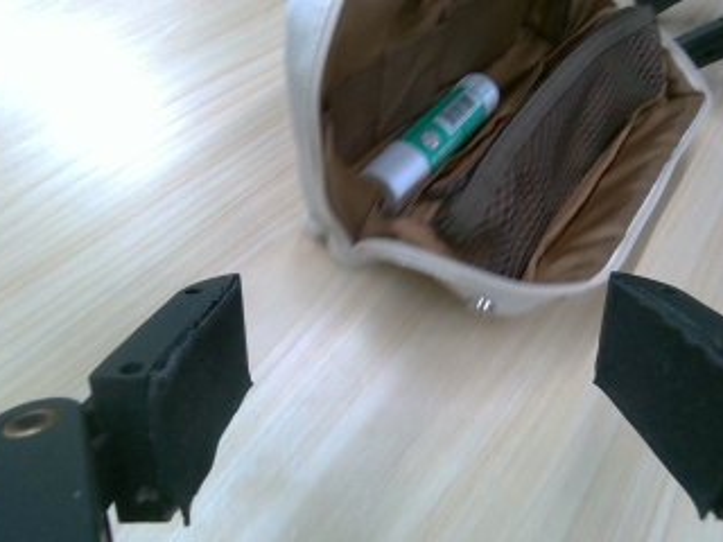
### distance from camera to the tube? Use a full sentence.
The camera is separated from the tube by 23.5 cm.

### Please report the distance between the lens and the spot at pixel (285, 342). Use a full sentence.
The distance from the camera to the spot at pixel (285, 342) comes out to 19.6 cm.

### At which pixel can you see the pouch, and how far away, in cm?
(575, 283), 19.5 cm

